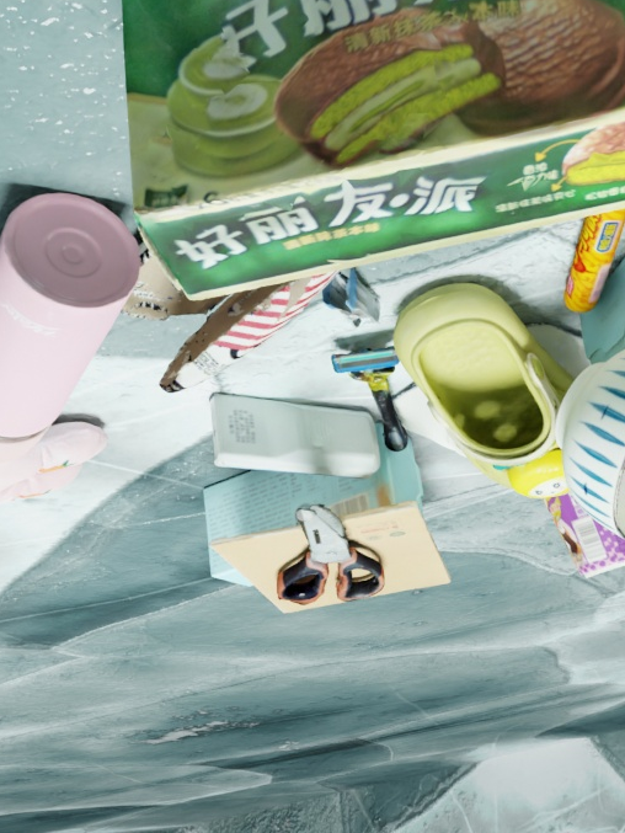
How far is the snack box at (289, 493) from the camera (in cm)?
86.5
